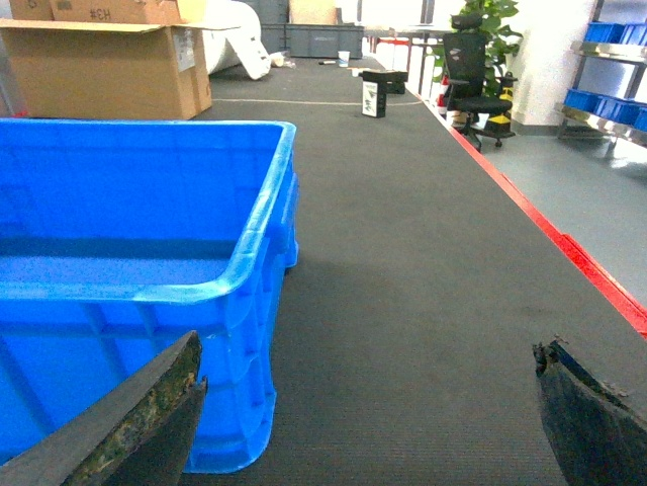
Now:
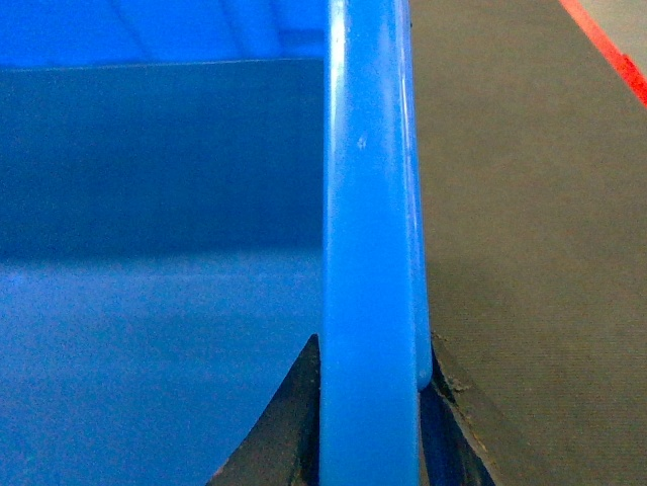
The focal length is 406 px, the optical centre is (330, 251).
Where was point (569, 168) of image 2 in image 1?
[454, 226]
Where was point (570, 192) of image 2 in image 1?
[453, 238]
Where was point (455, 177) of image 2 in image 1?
[371, 228]
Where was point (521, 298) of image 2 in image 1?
[407, 289]
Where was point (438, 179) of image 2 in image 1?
[358, 229]
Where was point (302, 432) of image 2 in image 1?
on the gripper
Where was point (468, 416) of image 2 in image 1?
on the gripper
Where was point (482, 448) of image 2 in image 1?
on the gripper
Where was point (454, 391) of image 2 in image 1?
on the gripper
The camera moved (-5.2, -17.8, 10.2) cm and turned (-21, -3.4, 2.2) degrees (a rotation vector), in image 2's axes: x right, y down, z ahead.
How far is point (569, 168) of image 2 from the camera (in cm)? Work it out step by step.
Same point in image 1: (454, 226)
Lens distortion: small
With the camera's turn undone = (454, 226) rotated by (21, 3.4, -2.2) degrees = (491, 57)
Parallax in y = 57 - 168 = -111 px
Pixels from centre = 57 - 251 = -194 px
Depth = (focal length · move down - pixels from centre · move ahead) / parallax = (406 · (-17.8) - (-194) · 10.2) / (-111) = (-7226.8 - (-1978.8)) / (-111) = -5248 / (-111) = 47.3 cm
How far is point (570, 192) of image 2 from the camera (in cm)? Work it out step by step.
Same point in image 1: (453, 238)
Lens distortion: small
With the camera's turn undone = (453, 238) rotated by (21, 3.4, -2.2) degrees = (489, 72)
Parallax in y = 72 - 192 = -120 px
Pixels from centre = 72 - 251 = -179 px
Depth = (focal length · move down - pixels from centre · move ahead) / parallax = (406 · (-17.8) - (-179) · 10.2) / (-120) = (-7226.8 - (-1825.8)) / (-120) = -5401 / (-120) = 45.0 cm
